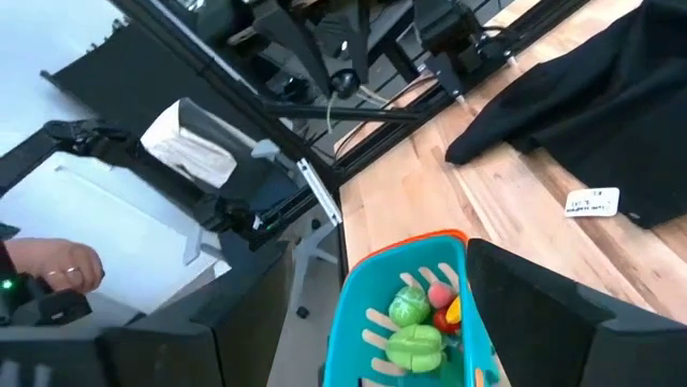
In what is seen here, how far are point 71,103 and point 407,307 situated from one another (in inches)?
135.10

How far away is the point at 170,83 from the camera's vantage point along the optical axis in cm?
300.8

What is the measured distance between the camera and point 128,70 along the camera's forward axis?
289.6 centimetres

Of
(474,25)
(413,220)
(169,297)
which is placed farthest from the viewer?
(169,297)

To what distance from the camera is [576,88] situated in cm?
45.2

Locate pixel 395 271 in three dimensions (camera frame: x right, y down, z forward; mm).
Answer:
(58, 97, 438)

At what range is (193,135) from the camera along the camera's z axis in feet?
5.666

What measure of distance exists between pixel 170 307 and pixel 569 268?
401mm

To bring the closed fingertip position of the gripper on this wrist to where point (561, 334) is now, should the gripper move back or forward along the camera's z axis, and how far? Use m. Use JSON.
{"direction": "back", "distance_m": 0.045}

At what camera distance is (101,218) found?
287.3 centimetres

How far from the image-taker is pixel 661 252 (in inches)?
12.47

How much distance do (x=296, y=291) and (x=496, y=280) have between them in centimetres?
204.4

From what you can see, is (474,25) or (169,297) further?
(169,297)

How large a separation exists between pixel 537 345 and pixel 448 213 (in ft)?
1.506

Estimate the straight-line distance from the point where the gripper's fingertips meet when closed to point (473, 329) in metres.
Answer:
0.223

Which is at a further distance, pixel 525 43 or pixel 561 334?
pixel 525 43

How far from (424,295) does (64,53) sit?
359.5cm

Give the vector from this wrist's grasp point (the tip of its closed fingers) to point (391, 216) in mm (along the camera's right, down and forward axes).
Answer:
(61, 20, 491)

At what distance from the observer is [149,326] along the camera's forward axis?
0.057 m

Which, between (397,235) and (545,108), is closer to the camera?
(545,108)

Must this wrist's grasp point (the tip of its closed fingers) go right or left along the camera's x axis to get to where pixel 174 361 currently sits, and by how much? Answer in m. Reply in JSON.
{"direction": "left", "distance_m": 0.035}

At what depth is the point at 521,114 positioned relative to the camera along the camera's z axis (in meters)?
0.494

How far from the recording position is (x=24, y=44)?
261.3cm

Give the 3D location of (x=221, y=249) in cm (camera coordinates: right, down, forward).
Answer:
(-64.7, 28.1, 175.3)

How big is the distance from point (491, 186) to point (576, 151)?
0.114 metres

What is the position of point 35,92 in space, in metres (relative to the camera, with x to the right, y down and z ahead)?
(-2.408, -0.775, 2.640)

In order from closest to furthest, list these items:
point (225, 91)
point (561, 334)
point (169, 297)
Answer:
point (561, 334)
point (225, 91)
point (169, 297)
